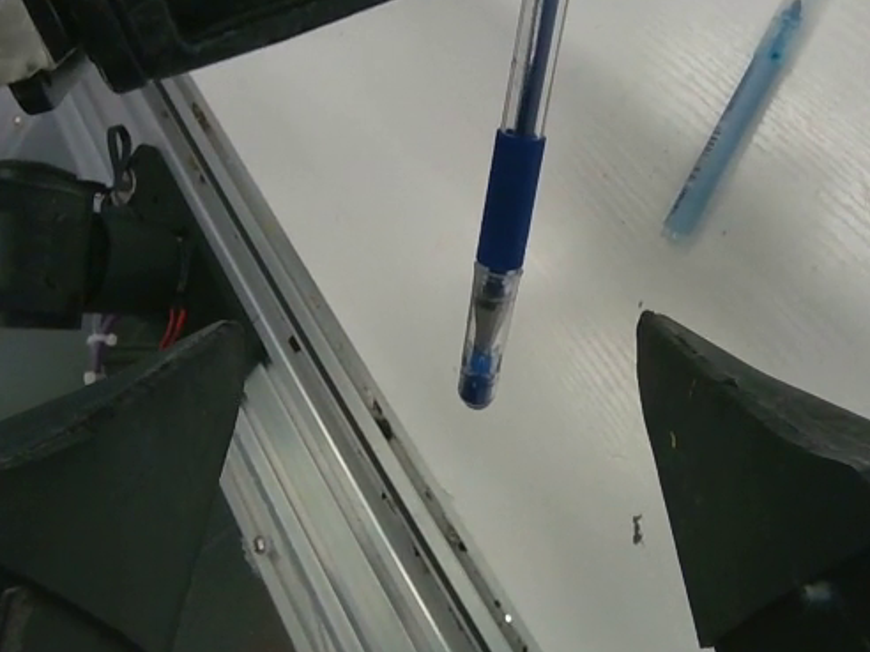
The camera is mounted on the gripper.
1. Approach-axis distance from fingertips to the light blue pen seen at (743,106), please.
~13.6 cm.
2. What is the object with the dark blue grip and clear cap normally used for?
Writing
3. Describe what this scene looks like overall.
The camera looks down at a white surface with two pens in view, one with a dark blue grip and clear cap and one light blue. Dark gripper fingers come in from the left and right edges. A metal rail runs diagonally along the left side, with black equipment beside it.
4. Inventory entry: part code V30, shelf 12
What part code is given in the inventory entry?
V30
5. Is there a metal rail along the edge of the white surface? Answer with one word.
Yes
